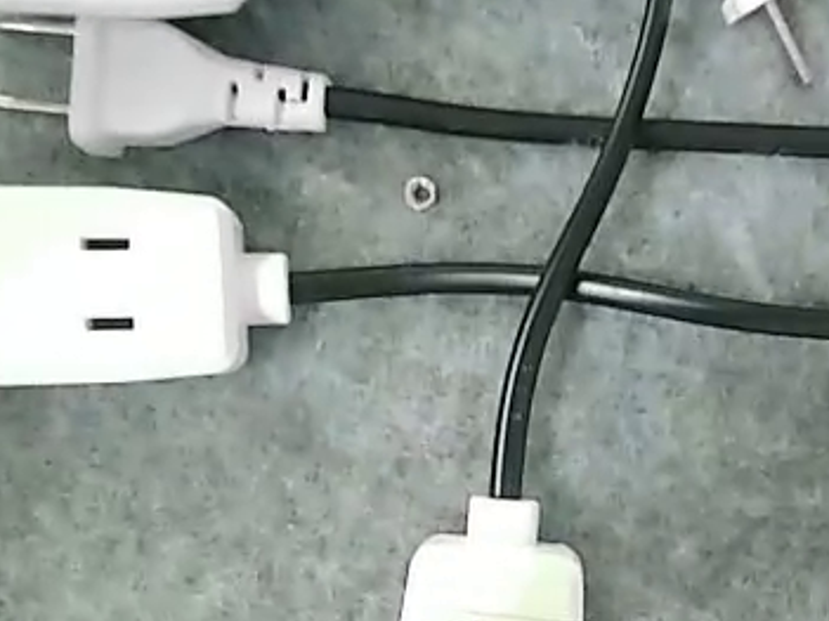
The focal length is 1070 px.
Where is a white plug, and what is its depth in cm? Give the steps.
Location: (17, 286)
Edge pixels: (86, 190), (86, 383)
Apparent size = 383 − 190 = 193 px
Real size ≈ 2.9 cm
Depth = focal length × real size / apparent size = 1070 × 2.9 / 193 = 16.1 cm
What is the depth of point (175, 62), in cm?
16.9
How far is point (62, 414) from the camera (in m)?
0.183
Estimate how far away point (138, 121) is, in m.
0.170
